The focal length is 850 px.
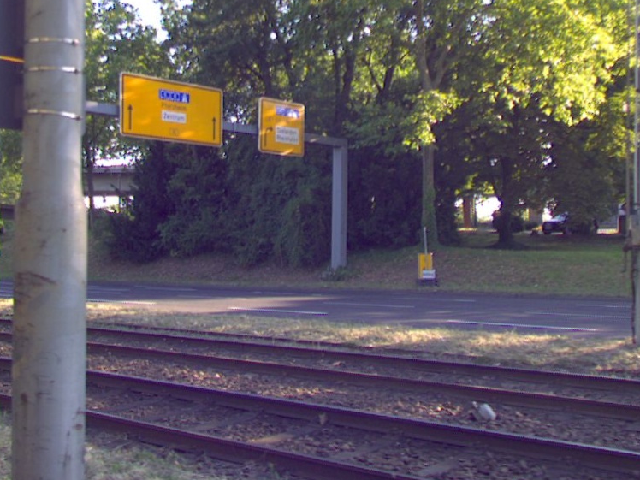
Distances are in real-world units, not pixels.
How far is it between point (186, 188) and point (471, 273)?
16.9 m

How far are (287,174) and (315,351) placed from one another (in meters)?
28.3

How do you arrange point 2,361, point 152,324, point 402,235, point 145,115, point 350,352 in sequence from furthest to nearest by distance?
1. point 402,235
2. point 145,115
3. point 152,324
4. point 350,352
5. point 2,361

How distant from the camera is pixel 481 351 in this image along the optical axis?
11464mm

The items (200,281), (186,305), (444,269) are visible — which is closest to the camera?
(186,305)

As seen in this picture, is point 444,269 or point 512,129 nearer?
point 444,269

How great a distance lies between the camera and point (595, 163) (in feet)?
138

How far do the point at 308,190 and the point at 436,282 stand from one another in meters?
8.97

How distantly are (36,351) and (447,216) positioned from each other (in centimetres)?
2890

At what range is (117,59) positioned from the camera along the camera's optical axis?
4252cm

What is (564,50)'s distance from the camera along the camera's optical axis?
112ft

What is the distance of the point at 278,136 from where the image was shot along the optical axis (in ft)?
106

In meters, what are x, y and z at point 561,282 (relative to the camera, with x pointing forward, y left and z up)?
(30.74, -8.35, -1.43)

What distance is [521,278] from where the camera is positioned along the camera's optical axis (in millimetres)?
31971

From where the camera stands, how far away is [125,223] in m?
45.5

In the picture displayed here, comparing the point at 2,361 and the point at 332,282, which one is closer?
the point at 2,361

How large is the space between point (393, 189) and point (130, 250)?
1653 cm

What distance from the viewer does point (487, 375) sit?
10.1m

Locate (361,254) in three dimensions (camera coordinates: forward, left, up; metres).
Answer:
(38.77, -1.80, -0.62)

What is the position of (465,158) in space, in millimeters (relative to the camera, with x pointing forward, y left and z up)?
(40917, -6724, 3724)

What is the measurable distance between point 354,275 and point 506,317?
16461 mm

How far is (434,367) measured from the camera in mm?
10558
